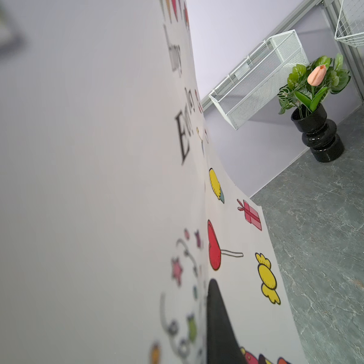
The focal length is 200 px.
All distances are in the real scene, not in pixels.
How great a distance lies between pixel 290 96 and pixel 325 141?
0.589 ft

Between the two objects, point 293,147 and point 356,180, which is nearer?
point 356,180

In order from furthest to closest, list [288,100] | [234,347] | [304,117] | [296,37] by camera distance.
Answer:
[304,117], [288,100], [296,37], [234,347]

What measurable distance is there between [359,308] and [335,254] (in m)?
0.11

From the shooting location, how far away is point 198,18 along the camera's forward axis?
0.61 metres

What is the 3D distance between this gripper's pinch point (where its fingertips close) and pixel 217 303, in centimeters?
1.9

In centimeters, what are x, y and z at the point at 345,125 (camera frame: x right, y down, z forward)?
(58.4, -18.9, 66.6)

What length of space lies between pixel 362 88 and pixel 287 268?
654mm

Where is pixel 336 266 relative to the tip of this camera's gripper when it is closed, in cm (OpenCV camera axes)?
(34.2, 13.0, 33.9)

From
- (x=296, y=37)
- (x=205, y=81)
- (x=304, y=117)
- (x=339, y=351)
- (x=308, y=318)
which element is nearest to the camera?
(x=339, y=351)

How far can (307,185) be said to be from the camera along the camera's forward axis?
0.63 m

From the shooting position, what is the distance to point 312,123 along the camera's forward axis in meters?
0.57

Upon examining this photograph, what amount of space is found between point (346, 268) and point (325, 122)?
1.277ft

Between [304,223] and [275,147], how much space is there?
30.5cm

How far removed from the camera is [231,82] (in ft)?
2.17

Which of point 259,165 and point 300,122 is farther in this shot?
point 259,165

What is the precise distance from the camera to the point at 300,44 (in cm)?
49.4

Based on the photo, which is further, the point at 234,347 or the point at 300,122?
the point at 300,122

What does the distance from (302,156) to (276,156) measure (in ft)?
0.31

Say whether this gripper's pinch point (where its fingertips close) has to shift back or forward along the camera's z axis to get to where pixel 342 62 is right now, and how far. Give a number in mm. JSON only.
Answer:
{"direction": "forward", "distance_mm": 355}

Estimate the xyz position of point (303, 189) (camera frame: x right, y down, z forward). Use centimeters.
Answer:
(40.1, 2.4, 63.6)

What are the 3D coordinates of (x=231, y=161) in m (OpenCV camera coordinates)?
(0.197, -0.076, 0.781)

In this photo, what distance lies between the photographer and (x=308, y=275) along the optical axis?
46.8 centimetres

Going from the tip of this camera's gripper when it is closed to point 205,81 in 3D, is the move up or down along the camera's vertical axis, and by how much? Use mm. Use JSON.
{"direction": "up", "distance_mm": 368}

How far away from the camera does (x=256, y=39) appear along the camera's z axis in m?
0.63

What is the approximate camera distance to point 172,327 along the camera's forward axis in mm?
62

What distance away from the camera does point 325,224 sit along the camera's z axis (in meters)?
0.51
